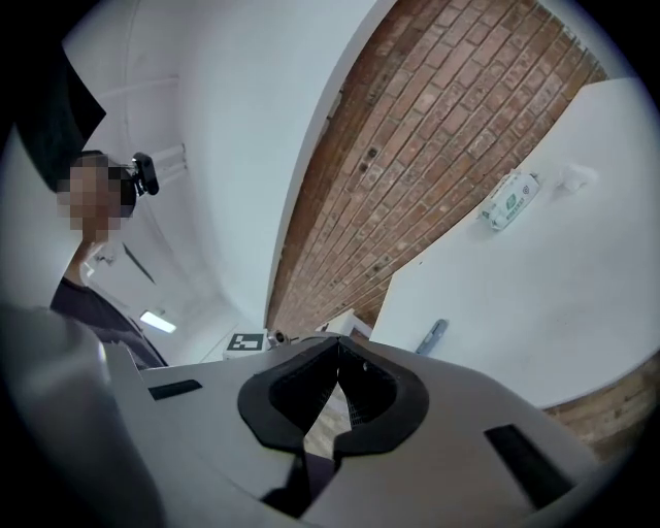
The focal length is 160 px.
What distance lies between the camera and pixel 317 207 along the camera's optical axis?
0.800 m

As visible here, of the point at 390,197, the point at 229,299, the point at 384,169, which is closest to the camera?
the point at 384,169

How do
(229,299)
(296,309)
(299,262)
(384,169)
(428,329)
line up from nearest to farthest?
1. (428,329)
2. (384,169)
3. (299,262)
4. (296,309)
5. (229,299)

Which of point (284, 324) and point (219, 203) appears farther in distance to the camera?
point (284, 324)

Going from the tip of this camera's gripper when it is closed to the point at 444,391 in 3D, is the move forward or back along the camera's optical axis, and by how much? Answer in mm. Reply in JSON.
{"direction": "back", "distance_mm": 61}

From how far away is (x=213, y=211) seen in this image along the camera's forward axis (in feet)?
3.949

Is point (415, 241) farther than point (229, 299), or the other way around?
point (229, 299)

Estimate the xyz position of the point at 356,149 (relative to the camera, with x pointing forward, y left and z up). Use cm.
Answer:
(53.6, -8.3, 44.8)

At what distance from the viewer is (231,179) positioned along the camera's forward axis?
2.677 feet

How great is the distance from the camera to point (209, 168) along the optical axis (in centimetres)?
87.4

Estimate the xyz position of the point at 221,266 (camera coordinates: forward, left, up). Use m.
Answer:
(2.119, 1.779, -0.071)

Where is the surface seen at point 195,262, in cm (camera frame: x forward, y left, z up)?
(245.6, 273.8, -0.8)

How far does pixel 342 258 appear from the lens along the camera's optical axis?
0.921 meters

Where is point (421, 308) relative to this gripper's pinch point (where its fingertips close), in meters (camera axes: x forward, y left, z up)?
(0.287, -0.247, -0.078)

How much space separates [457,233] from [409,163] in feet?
0.986

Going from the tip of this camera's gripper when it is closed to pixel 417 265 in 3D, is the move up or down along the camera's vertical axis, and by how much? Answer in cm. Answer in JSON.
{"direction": "up", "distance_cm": 3.9}

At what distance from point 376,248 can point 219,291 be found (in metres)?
4.573

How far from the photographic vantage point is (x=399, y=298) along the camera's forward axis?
545 mm

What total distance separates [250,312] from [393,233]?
3358 mm

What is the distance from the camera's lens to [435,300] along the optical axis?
0.363 meters

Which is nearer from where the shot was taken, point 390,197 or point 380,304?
point 390,197

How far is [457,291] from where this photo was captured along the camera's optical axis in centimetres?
31.0

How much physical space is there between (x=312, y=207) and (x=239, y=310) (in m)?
4.126

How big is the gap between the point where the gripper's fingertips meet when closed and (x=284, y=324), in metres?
2.766

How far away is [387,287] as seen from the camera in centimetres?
87.5

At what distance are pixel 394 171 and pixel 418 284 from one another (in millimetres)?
425

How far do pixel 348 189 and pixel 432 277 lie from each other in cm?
49.9
